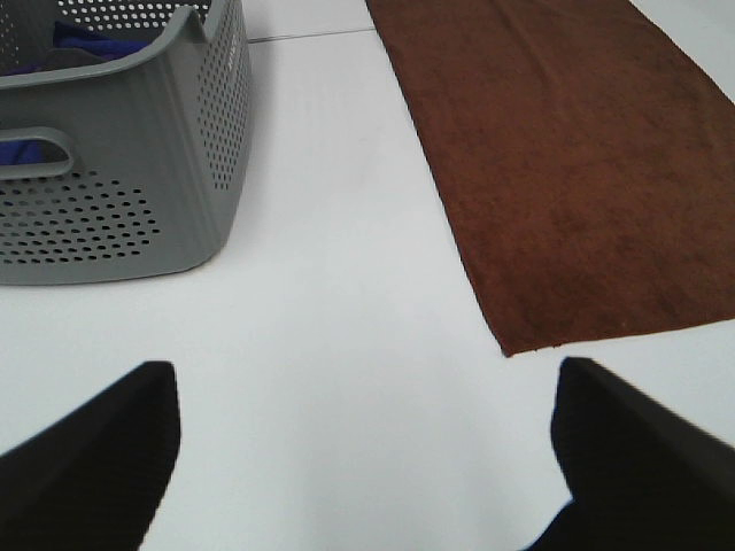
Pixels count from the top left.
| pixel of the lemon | Lemon not visible. |
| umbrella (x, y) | No umbrella visible. |
